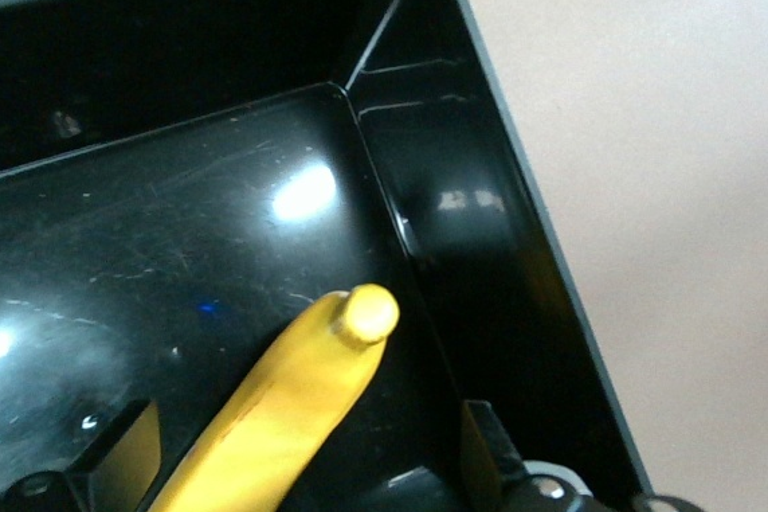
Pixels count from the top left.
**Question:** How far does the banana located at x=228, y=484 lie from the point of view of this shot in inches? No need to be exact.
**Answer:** 7 inches.

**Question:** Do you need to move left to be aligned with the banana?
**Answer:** Yep.

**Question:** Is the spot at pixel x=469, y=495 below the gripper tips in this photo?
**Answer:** Yep.

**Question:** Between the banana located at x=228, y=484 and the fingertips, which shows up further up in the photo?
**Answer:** The fingertips.

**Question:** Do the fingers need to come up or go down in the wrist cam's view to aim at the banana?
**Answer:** Down.

